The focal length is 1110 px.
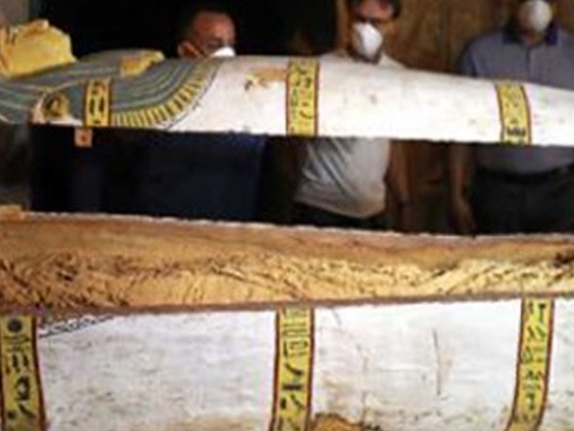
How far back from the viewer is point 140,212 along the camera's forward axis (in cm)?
395

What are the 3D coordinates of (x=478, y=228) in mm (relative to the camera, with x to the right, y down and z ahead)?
(773, 53, 4442)

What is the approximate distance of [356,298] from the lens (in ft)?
8.31

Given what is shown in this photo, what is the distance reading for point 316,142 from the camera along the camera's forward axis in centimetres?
417

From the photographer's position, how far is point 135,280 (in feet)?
9.51

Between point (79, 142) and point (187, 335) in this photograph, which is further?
point (79, 142)

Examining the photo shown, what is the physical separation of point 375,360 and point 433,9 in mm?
3242

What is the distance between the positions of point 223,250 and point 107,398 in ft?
3.13

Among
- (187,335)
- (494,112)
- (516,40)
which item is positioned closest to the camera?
(187,335)

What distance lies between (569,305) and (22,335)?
1244 millimetres

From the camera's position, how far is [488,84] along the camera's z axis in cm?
301

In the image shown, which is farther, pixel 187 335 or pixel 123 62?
pixel 123 62

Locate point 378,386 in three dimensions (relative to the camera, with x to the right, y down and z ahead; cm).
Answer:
(21, 39, 255)

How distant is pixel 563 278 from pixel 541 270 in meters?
0.08

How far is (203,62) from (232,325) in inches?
32.5

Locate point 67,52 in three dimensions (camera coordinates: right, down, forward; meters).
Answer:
(-0.58, -0.43, 2.98)

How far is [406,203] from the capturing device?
478 cm

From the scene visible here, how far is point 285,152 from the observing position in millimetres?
5648

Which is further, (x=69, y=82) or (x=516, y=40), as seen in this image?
(x=516, y=40)

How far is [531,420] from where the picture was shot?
2.66 m

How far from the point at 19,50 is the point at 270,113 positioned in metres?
0.69

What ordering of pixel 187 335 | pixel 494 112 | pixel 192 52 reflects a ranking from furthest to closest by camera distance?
pixel 192 52 > pixel 494 112 > pixel 187 335

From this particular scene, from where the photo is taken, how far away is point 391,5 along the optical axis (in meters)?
4.05
